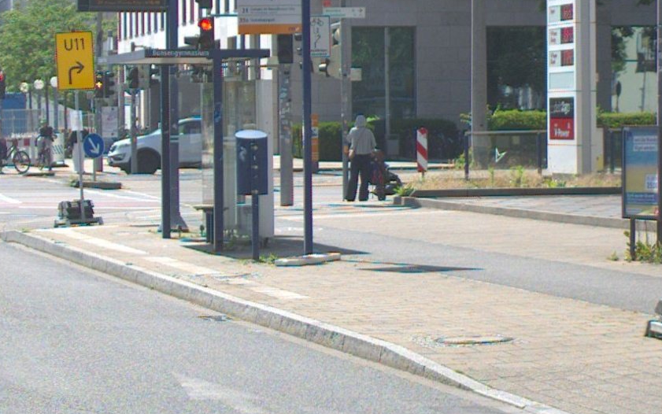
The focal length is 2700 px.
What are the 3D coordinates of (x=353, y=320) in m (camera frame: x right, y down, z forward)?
(0.18, 0.88, 20.96)

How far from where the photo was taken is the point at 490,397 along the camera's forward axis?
16112mm

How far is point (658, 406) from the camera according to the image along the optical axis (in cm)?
1518

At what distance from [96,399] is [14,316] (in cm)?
749

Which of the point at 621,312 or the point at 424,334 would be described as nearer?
the point at 424,334

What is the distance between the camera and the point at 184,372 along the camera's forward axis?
17670 mm

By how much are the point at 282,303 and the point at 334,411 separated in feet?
25.7

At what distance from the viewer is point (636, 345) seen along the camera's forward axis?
18155mm

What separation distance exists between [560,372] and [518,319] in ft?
11.8

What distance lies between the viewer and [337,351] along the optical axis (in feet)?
64.3

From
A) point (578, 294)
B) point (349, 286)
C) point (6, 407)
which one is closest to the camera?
point (6, 407)

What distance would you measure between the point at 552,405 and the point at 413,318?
5.78 metres

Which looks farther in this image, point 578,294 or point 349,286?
point 349,286

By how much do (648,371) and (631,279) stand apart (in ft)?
26.0

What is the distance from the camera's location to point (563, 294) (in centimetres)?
2298

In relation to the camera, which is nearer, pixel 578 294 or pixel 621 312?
pixel 621 312

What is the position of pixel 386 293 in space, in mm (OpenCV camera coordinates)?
(492, 769, 24111)

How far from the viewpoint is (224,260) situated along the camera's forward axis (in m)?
30.2

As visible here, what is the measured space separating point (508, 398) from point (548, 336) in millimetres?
3149

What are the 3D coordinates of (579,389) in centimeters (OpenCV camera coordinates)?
(149, 109, 1626)

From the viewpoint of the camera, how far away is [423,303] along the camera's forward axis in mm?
22660

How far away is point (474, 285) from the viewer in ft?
80.6

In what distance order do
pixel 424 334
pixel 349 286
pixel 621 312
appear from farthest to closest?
pixel 349 286 > pixel 621 312 > pixel 424 334
